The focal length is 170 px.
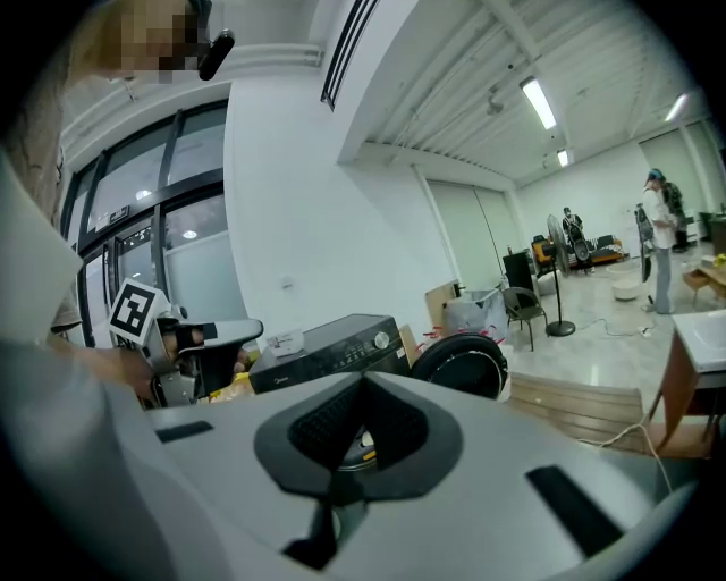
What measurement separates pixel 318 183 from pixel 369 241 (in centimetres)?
77.3

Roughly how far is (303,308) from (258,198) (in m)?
1.073

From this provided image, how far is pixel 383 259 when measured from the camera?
66.53 inches

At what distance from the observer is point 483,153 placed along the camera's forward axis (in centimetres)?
221.4

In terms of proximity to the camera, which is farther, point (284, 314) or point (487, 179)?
point (487, 179)

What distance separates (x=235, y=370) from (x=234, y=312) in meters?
1.650

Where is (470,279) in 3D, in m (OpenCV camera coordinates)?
(1.702, -0.109, 2.448)

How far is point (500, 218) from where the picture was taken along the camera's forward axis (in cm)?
320.6

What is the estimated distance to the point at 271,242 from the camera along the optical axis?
4.324 ft

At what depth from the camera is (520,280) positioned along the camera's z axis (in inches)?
82.38

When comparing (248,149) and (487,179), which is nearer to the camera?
(248,149)

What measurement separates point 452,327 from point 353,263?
1313 mm

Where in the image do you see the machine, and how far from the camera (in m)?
(329, 346), 0.563 m

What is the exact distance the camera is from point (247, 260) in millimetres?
1236

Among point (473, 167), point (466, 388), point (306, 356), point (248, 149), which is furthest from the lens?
point (473, 167)

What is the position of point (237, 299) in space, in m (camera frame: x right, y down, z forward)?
(-1.223, 0.122, 1.457)

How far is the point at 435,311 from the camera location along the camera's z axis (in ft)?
6.024

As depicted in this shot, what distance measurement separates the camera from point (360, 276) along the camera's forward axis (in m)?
1.578
